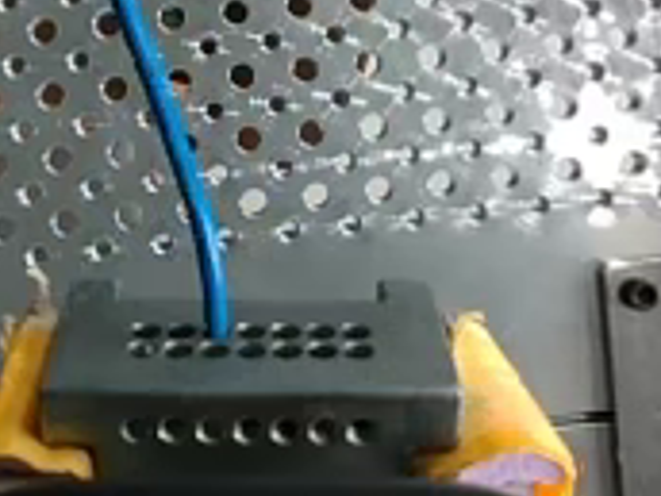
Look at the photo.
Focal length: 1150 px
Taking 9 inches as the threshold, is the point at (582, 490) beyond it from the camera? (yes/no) yes
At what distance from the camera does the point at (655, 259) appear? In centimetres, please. The point at (655, 259) sits about 38 centimetres away.
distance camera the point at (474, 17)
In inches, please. Depth: 14 inches.
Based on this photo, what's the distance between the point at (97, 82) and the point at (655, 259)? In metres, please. Around 0.18 metres, point to point.
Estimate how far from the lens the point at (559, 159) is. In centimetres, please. About 37 centimetres.
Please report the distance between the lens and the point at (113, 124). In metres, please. About 0.36 metres from the camera.
